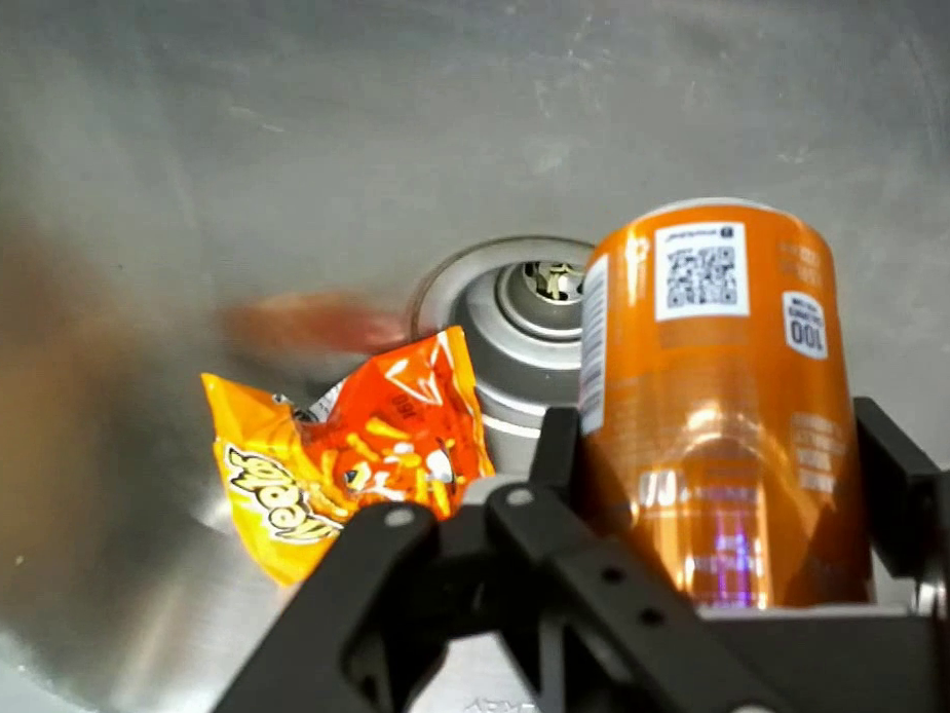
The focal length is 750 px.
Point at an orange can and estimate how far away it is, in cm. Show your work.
Pixel: (714, 386)
Edges: (581, 417), (848, 394)
Size in pixels = √((848 - 581)² + (417 - 394)²) = 268 px
True size ≈ 5.1 cm
Depth = focal length · true size / size in pixels = 750 · 5.1 / 268 = 14.3 cm
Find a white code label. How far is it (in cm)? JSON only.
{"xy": [805, 320], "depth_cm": 14.4}
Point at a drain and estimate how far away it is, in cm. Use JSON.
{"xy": [500, 291], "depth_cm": 34.6}
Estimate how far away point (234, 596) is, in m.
0.361
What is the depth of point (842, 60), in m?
0.217
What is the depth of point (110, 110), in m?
0.236
